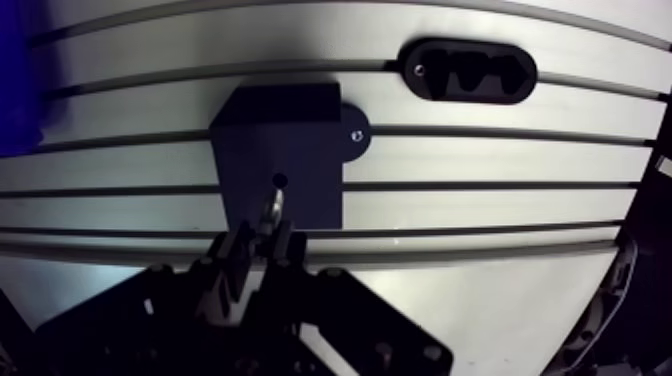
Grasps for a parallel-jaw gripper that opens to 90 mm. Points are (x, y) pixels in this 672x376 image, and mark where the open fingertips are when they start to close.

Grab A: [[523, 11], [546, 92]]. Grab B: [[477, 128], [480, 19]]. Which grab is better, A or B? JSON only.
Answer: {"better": "B", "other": "slips"}

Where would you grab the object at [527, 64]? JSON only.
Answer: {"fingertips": [[468, 113], [475, 35]]}

